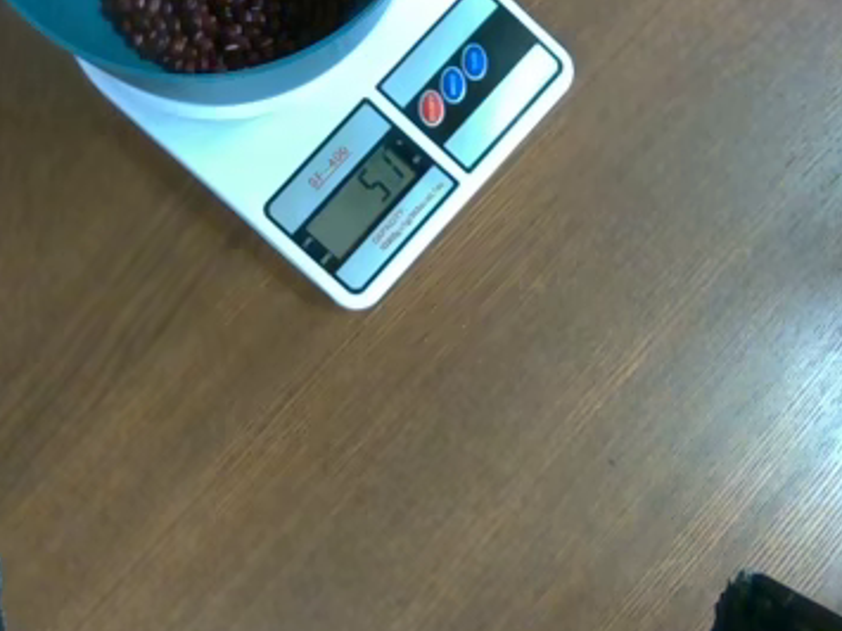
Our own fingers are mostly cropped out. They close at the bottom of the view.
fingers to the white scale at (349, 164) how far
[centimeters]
approx 26.1cm
